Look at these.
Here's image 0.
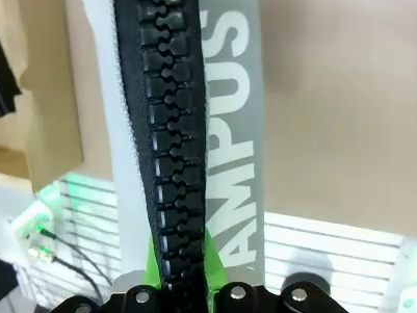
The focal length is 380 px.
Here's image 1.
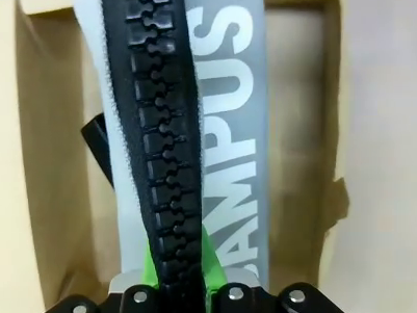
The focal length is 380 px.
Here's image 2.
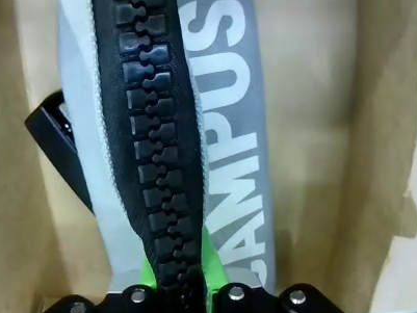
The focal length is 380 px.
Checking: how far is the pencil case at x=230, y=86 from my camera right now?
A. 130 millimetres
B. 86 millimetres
A. 130 millimetres
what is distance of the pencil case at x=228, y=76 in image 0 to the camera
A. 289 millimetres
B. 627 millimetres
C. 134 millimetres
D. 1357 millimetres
C. 134 millimetres
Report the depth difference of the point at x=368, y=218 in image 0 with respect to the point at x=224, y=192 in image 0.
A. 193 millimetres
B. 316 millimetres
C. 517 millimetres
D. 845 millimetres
A. 193 millimetres
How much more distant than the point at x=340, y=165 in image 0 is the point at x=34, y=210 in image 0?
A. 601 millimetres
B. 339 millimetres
B. 339 millimetres
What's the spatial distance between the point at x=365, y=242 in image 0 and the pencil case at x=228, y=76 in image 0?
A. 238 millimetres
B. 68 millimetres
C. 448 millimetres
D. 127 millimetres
C. 448 millimetres
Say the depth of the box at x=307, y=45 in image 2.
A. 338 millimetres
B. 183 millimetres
B. 183 millimetres
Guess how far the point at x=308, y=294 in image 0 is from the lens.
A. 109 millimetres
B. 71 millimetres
A. 109 millimetres
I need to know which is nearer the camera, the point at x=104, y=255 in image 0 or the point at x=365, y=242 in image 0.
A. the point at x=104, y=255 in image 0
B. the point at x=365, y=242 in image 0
B. the point at x=365, y=242 in image 0
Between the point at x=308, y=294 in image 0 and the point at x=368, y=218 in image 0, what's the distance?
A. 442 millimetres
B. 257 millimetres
B. 257 millimetres
